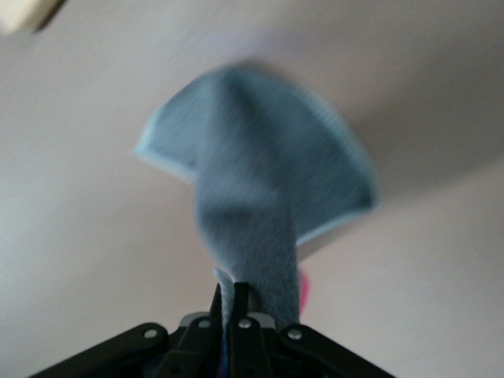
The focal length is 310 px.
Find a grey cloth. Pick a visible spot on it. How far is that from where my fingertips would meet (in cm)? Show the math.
Where the fingertips would meet: pixel (233, 301), depth ≈ 16.4 cm
Grey cloth: pixel (279, 169), depth ≈ 19.3 cm
Forward = object depth - fingertip depth = 19.3 - 16.4 = 2.9 cm
Right of the fingertips ≈ 2.7 cm
Down from the fingertips ≈ -7.3 cm
Total distance = √(forward² + right² + down²) = √(2.9² + 2.7² + (-7.3)²) = 8.3 cm
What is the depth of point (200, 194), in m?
0.198
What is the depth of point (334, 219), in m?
0.223
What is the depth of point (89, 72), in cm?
20.0
